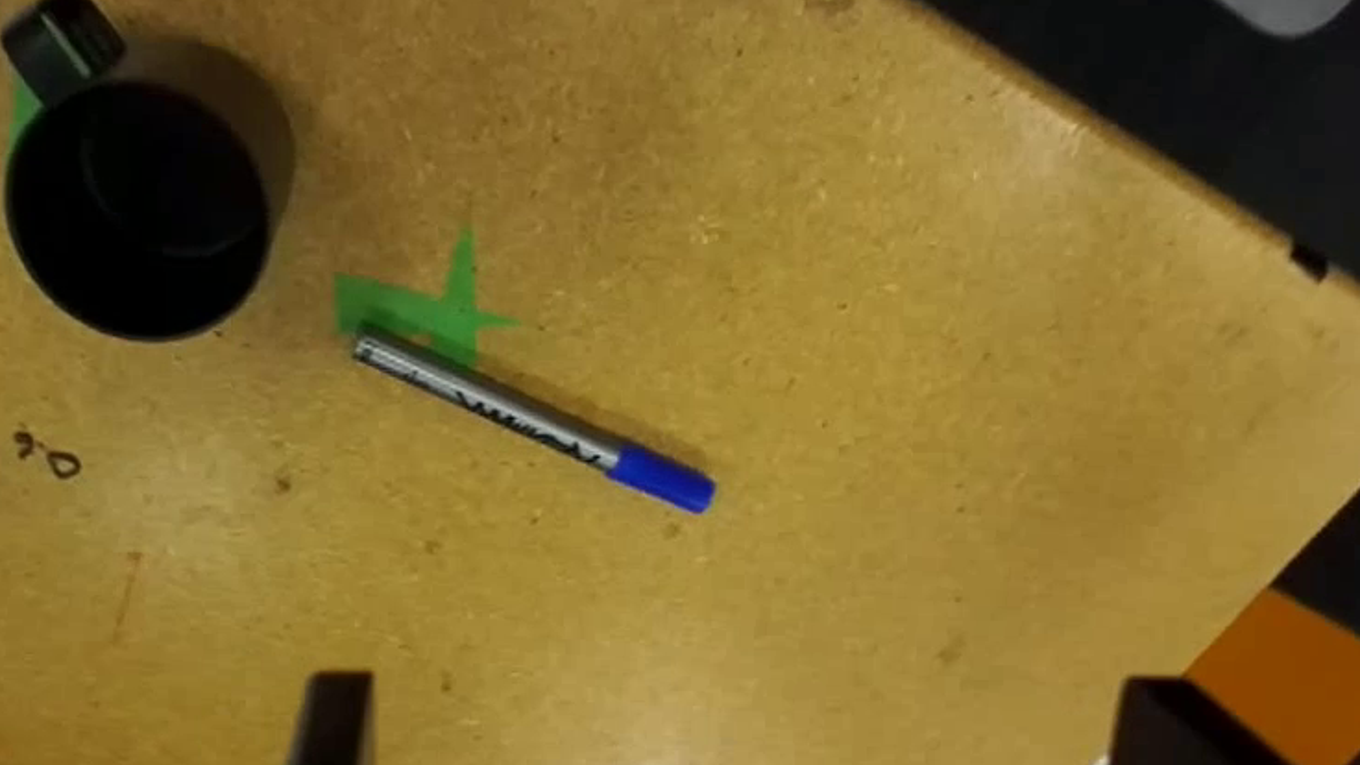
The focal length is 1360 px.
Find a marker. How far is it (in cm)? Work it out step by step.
Location: (640, 472)
Edge pixels: (355, 343), (710, 500)
Size in pixels = √((710 − 355)² + (500 − 343)²) = 388 px
Actual size ≈ 16.7 cm
Depth = focal length × actual size ÷ size in pixels = 1360 × 16.7 ÷ 388 = 58.5 cm
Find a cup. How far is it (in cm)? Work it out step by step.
Location: (148, 167)
Edge pixels: (21, 131), (270, 237)
Size in pixels = √((270 − 21)² + (237 − 131)²) = 271 px
Actual size ≈ 9.7 cm
Depth = focal length × actual size ÷ size in pixels = 1360 × 9.7 ÷ 271 = 48.7 cm
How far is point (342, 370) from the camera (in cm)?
57.2
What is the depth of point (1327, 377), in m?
0.576
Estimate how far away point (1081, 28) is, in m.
1.310
